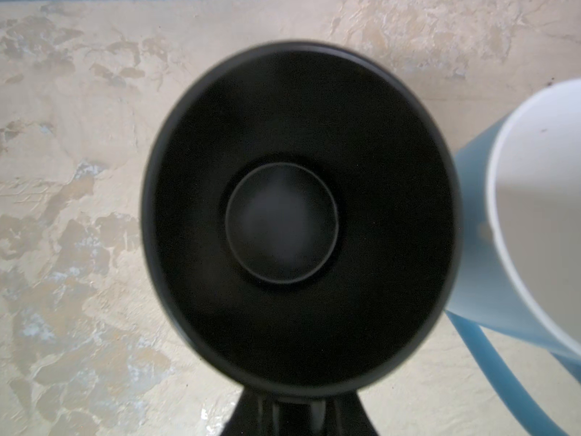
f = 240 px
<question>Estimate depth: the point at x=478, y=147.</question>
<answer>Around 8.2 centimeters</answer>
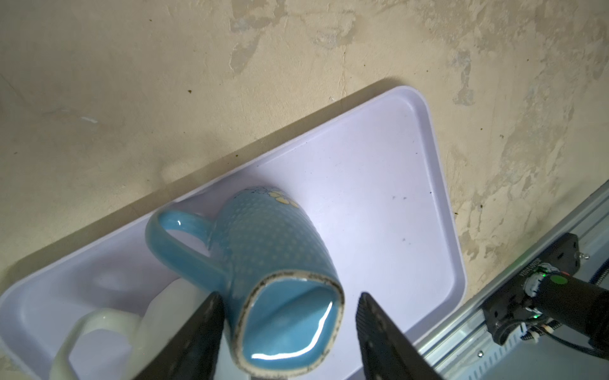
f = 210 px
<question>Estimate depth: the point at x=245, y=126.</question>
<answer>Around 17.6 centimeters</answer>
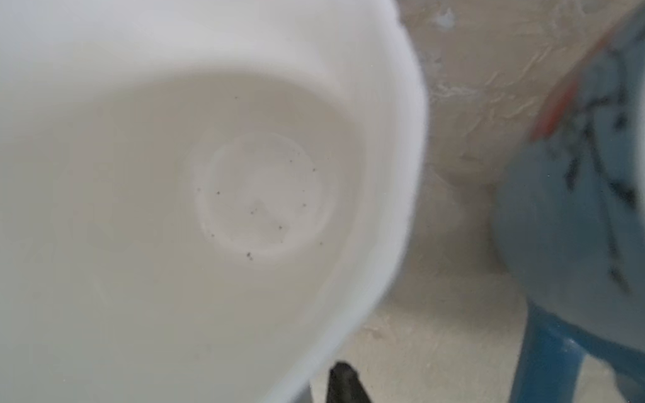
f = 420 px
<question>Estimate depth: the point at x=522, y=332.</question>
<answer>Around 16.0 centimeters</answer>
